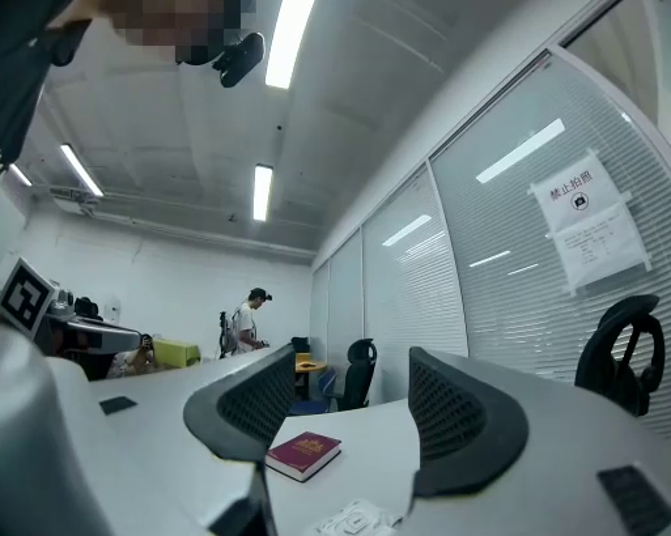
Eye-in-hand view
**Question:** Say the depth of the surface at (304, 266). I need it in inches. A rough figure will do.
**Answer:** Roughly 170in

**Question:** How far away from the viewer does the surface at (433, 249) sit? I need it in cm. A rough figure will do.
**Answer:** Roughly 116cm

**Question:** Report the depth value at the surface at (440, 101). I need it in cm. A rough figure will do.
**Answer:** Roughly 111cm

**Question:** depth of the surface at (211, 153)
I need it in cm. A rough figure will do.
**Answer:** Roughly 264cm

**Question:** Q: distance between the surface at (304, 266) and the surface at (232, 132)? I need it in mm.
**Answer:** Roughly 2856mm

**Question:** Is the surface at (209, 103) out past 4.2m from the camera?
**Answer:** No

